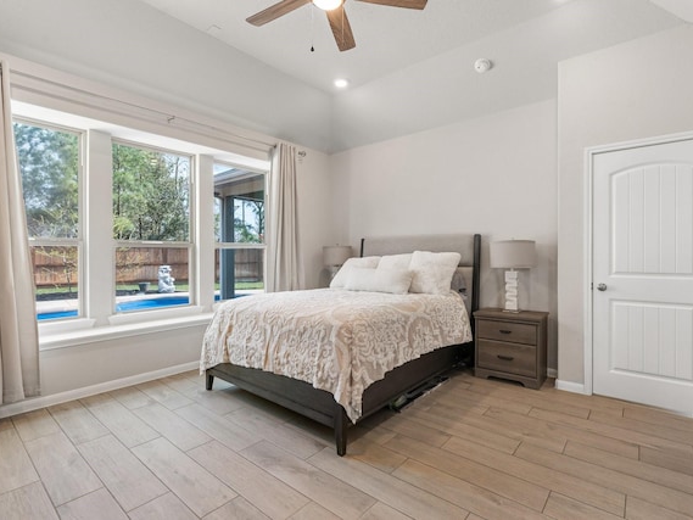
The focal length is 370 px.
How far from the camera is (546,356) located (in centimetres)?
334

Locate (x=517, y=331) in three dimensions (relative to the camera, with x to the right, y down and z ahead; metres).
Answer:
(1.50, 0.63, 3.21)

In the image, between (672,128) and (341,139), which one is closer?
(672,128)

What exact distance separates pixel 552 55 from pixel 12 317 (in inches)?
181

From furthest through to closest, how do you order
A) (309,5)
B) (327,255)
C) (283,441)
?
(327,255) > (309,5) > (283,441)

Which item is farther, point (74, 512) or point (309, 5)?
point (309, 5)

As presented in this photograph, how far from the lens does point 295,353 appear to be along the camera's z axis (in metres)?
2.38

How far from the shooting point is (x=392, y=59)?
358 centimetres

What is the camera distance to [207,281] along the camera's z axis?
421 cm

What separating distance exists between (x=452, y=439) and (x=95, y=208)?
347 cm

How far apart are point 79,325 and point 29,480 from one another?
163cm

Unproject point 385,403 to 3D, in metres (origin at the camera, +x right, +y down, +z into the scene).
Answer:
(0.27, 0.98, 2.51)

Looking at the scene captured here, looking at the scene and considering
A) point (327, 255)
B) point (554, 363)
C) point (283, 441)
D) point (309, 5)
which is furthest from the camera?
point (327, 255)

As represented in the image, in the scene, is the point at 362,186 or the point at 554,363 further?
the point at 362,186

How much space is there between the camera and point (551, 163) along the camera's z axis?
3.45 meters

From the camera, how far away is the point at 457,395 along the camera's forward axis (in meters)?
3.03

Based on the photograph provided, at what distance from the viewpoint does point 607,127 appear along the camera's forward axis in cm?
287

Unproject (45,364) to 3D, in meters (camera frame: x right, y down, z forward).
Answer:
(-2.29, 0.80, 2.86)

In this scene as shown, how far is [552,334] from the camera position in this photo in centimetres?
347

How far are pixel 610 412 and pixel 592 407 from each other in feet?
0.38

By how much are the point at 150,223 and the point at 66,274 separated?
867 millimetres

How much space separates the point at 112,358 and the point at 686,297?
451 centimetres

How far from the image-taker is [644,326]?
275cm
